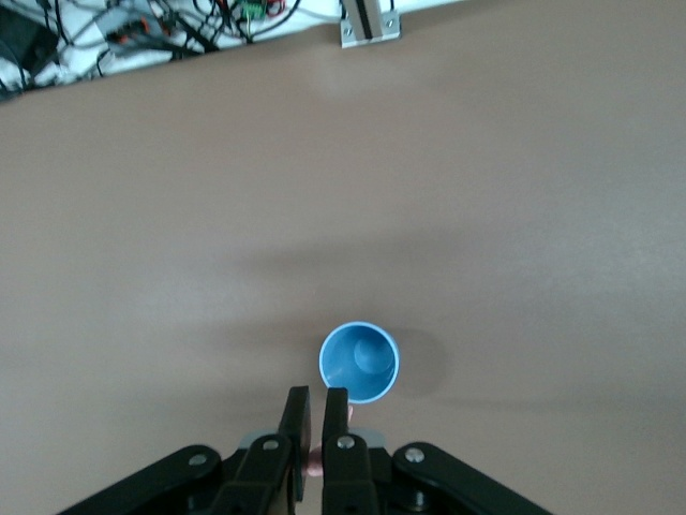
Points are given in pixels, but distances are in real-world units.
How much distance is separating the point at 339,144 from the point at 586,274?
340 millimetres

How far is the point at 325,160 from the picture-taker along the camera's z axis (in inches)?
21.82

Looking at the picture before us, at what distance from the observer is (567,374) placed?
1.508 feet

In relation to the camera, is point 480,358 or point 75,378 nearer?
point 480,358

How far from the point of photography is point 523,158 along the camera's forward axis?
0.50 meters

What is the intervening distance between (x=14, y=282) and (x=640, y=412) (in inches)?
34.31

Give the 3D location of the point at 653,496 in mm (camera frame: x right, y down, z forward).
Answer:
(319, 246, 428)

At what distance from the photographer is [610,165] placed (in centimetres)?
47.7

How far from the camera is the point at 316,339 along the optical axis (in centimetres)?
52.6

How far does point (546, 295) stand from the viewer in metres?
0.47

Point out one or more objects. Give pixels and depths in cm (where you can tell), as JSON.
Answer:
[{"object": "cup", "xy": [359, 364], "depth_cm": 50.2}, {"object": "stick", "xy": [315, 465]}]

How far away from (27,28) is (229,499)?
866 mm

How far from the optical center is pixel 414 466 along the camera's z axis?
0.341ft

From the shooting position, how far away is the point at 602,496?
0.44 m

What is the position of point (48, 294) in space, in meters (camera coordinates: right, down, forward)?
(-0.455, 0.054, 0.629)

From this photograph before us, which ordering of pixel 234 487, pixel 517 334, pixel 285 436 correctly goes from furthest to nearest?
1. pixel 517 334
2. pixel 285 436
3. pixel 234 487

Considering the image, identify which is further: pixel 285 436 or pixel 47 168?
pixel 47 168

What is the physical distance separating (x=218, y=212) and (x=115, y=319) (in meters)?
0.22
